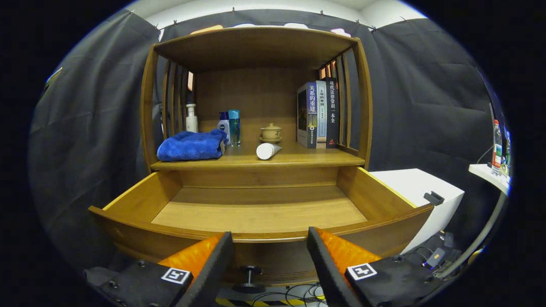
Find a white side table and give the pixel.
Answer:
(491, 175)

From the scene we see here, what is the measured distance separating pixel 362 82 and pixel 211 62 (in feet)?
1.764

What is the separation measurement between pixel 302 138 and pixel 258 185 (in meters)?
0.249

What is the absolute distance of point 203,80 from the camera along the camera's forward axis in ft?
2.099

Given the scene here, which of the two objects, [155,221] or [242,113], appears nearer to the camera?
[155,221]

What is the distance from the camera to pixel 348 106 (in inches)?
18.07

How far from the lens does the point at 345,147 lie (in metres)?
0.490

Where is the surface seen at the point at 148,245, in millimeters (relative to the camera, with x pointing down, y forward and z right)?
(138, 142, -169)

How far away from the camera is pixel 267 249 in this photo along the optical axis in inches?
5.73

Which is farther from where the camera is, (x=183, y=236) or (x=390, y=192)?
(x=390, y=192)

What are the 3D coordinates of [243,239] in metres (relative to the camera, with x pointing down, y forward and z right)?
(0.097, 0.142, -0.029)

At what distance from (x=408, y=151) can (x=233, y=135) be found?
1362mm

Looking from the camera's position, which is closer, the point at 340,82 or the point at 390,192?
the point at 390,192

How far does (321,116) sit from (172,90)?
1.654 ft

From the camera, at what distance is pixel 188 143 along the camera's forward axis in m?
0.396

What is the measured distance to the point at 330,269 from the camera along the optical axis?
7.1 centimetres

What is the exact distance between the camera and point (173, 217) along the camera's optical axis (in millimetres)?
327

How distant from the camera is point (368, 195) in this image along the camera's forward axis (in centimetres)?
32.2
